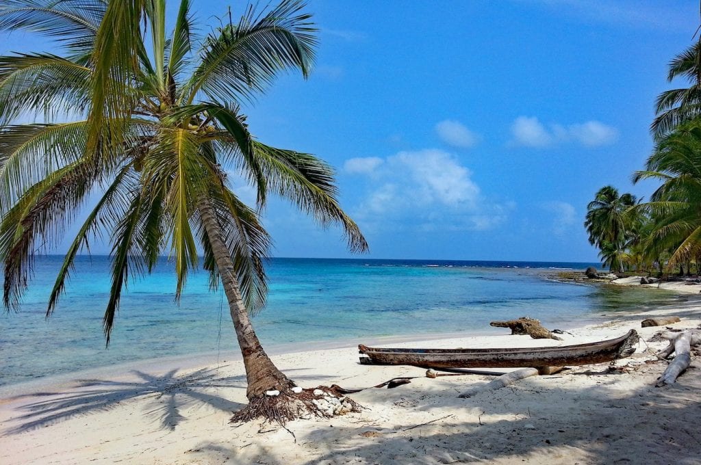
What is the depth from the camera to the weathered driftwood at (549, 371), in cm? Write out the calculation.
Edge pixels: (537, 369), (564, 369)
Physical size parallel to the image plane ≈ 37.0 cm
Size in the image = 564 − 537 = 27 px
Focal length ≈ 460 px
Distance = focal length × physical size / size in the image = 460 × 37.0 / 27 = 630.4 cm
